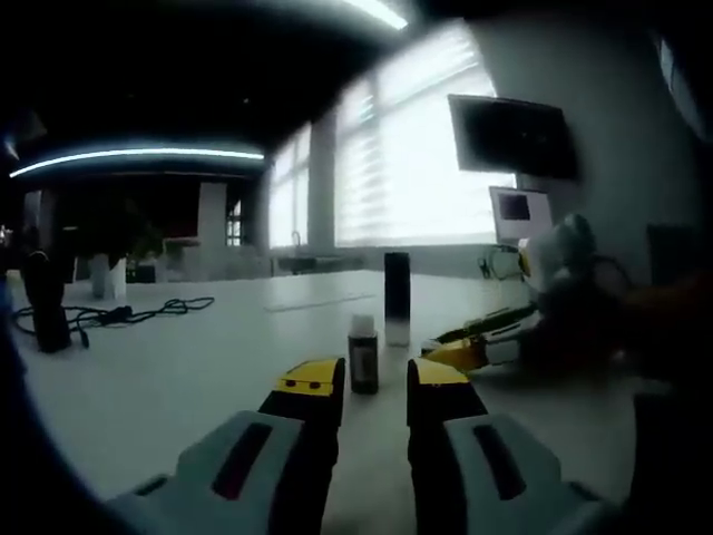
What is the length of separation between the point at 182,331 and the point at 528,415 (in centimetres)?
46.8

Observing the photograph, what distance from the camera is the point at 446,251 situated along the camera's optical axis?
141.9 cm

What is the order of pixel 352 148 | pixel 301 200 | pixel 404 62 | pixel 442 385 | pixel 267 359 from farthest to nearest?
1. pixel 301 200
2. pixel 352 148
3. pixel 404 62
4. pixel 267 359
5. pixel 442 385

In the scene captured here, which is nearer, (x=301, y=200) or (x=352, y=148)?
(x=352, y=148)

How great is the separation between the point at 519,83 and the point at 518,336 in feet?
4.97

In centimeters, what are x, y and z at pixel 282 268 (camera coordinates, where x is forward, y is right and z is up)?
(249.3, -90.0, -10.9)

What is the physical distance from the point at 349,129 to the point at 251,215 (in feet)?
11.26

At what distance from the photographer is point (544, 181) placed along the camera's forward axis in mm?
867

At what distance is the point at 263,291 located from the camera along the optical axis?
723 mm

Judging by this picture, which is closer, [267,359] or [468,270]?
[267,359]

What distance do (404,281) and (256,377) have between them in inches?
8.13

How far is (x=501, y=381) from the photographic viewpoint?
0.570 feet

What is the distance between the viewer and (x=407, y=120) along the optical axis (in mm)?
1608

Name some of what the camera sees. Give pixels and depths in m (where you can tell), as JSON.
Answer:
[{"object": "small dark cosmetic bottle", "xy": [363, 354], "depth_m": 0.181}, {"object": "white table", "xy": [167, 379]}, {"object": "tall bottle", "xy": [397, 295], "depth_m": 0.291}]

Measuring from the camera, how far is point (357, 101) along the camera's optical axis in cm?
207.9

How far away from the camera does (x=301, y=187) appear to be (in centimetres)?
302.6

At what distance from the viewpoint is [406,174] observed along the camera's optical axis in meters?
1.65

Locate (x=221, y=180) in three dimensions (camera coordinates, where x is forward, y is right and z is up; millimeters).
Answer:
(4345, -3172, 1730)
